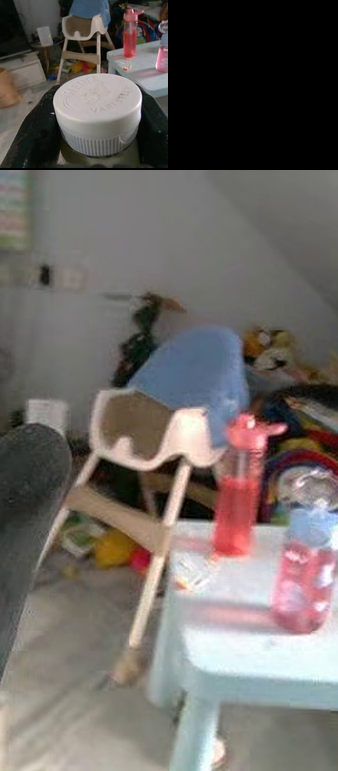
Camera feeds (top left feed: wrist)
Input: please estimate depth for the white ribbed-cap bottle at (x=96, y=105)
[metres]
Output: Somewhere near 0.060 m.
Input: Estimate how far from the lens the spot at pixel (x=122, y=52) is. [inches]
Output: About 38.0 in.
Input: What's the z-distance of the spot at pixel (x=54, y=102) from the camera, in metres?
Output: It's 0.063 m away.
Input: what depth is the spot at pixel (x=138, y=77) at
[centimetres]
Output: Roughly 69.2 cm.
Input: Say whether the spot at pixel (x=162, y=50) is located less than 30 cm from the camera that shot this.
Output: nope
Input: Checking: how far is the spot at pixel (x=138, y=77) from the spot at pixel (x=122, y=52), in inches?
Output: Best guess: 13.0 in.
